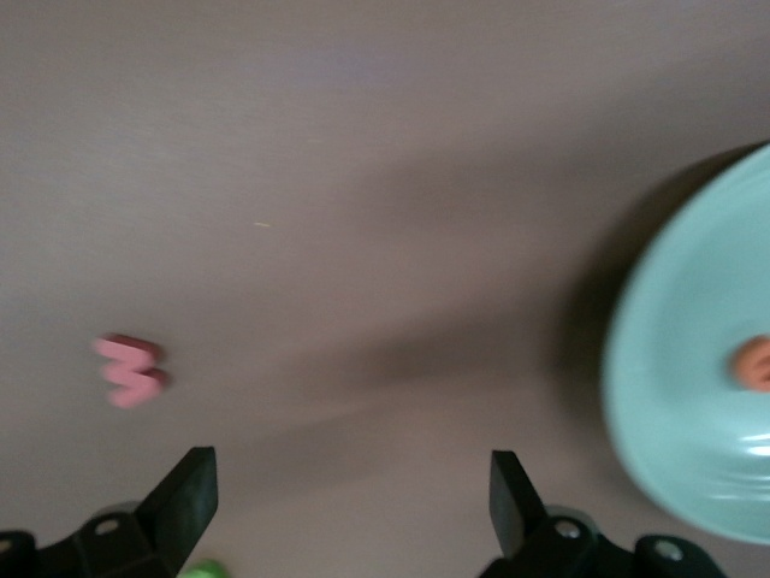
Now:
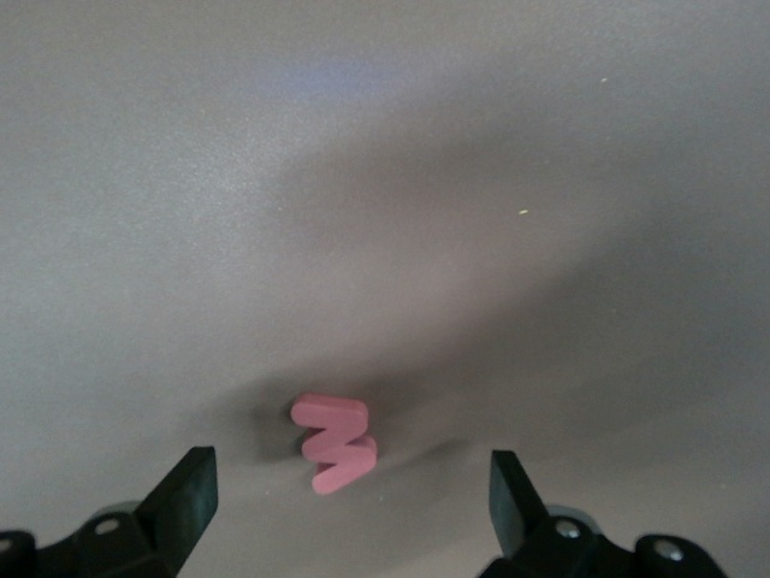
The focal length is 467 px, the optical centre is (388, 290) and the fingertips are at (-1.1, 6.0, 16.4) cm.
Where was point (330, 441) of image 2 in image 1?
[122, 369]
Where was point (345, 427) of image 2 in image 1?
[134, 360]
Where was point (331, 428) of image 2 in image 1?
[124, 359]
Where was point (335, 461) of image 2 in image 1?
[127, 384]
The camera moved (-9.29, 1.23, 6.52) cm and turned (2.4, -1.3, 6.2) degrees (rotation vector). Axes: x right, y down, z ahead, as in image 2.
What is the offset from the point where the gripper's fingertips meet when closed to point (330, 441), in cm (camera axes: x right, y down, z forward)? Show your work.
Same point in image 1: (122, 369)
Lens distortion: small
With the camera's turn undone = (122, 369) rotated by (-2.4, 1.3, -6.2) degrees = (145, 416)
Parallax in x = 145 - 330 = -185 px
Pixels from centre = 145 - 388 = -243 px
Depth = (focal length * move right - pixels from centre * move ahead) / parallax = (467 * (-9.29) - (-243) * 6.52) / (-185) = (-4338.43 - (-1584.36)) / (-185) = -2754.07 / (-185) = 14.9 cm
Right of the camera = (x - centre x) * depth / focal length = (330 - 388) * 14.9 / 467 = -1.9 cm
Down from the camera = (y - centre y) * depth / focal length = (441 - 290) * 14.9 / 467 = 4.8 cm
From the fingertips = (right, down, depth) - fingertips = (-1.9, 4.8, 14.9) - (-1.1, 6.0, 16.4) = (-0.8, -1.2, -1.5) cm
Would closing now pinch that exact spot? maybe
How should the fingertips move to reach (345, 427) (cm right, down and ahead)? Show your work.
Same point in image 1: (134, 360)
Lens distortion: small
With the camera's turn undone = (134, 360) rotated by (-2.4, 1.3, -6.2) degrees = (156, 406)
Parallax in x = 156 - 345 = -189 px
Pixels from centre = 156 - 388 = -232 px
Depth = (focal length * move right - pixels from centre * move ahead) / parallax = (467 * (-9.29) - (-232) * 6.52) / (-189) = (-4338.43 - (-1512.64)) / (-189) = -2825.79 / (-189) = 15.0 cm
Right of the camera = (x - centre x) * depth / focal length = (345 - 388) * 15.0 / 467 = -1.4 cm
Down from the camera = (y - centre y) * depth / focal length = (427 - 290) * 15.0 / 467 = 4.4 cm
From the fingertips = (right, down, depth) - fingertips = (-1.4, 4.4, 15.0) - (-1.1, 6.0, 16.4) = (-0.3, -1.6, -1.4) cm
Would closing now pinch that exact spot? maybe
